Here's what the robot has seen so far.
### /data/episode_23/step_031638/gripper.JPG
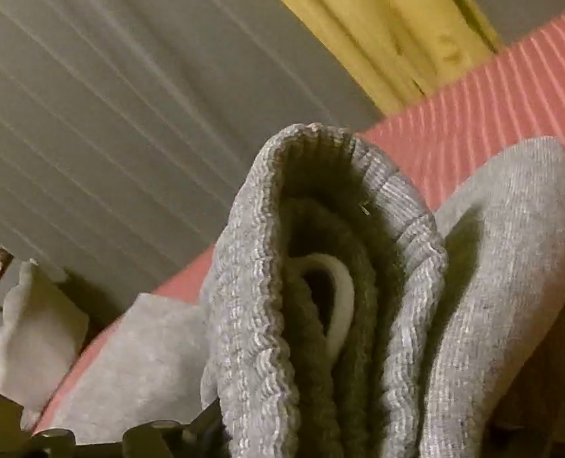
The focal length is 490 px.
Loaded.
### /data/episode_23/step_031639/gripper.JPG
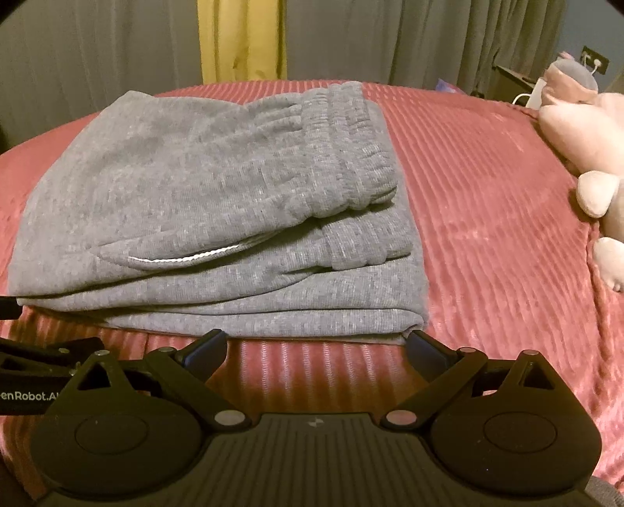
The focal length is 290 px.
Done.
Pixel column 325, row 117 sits 0.2 m from the camera.
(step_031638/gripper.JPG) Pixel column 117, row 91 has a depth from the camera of 1.2 m.
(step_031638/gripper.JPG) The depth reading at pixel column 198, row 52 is 1.1 m.
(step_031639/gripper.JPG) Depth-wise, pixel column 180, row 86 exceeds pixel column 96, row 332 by 0.7 m.
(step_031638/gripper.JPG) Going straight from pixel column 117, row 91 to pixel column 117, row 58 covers 0.1 m.
